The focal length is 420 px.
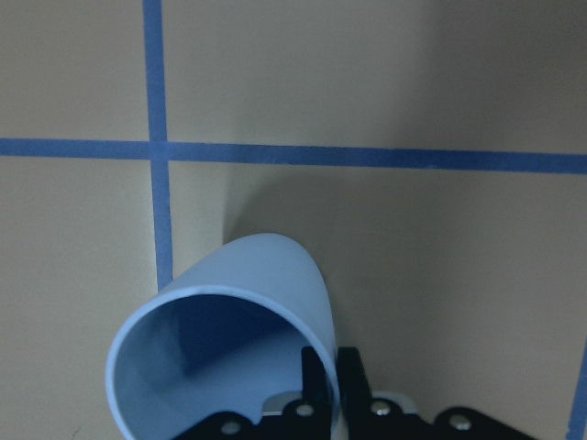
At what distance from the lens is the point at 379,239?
0.764 ft

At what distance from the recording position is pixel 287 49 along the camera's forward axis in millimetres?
216

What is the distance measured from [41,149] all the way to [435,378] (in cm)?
26.3

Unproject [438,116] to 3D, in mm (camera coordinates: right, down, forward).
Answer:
(72, -52, 216)

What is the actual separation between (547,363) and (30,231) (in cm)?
31.1

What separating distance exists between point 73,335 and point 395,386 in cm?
20.2

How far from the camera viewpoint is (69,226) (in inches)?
9.85

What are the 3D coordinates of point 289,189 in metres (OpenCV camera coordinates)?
(-0.004, -0.016, 0.232)

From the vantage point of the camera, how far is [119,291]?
0.257 m

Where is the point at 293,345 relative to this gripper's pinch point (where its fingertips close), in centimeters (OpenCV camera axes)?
(-1.4, 0.4, 5.0)

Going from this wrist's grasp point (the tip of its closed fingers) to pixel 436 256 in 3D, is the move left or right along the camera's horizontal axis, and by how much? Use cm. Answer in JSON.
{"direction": "right", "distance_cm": 6.4}

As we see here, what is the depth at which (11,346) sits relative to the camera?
0.902 feet

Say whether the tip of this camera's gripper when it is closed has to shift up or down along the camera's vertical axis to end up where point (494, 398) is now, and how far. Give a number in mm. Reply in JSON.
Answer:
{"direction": "down", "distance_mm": 47}

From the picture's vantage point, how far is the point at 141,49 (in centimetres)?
22.3

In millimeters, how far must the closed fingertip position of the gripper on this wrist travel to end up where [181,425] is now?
61

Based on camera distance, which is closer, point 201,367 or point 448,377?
point 201,367

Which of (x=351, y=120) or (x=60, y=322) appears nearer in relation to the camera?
(x=351, y=120)

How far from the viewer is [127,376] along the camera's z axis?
0.495 feet

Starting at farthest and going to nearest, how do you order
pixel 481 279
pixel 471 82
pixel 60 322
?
pixel 60 322 → pixel 481 279 → pixel 471 82

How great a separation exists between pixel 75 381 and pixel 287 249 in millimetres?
182

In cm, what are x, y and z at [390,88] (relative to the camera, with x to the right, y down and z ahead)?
(4.7, -6.7, 21.6)

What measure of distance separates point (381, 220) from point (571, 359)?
135 mm

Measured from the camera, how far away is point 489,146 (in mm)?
217

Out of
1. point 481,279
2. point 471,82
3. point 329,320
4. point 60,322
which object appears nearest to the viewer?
point 329,320

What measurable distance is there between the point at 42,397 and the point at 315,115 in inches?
10.11

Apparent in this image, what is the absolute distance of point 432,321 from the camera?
9.48 inches

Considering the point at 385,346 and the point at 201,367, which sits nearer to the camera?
the point at 201,367
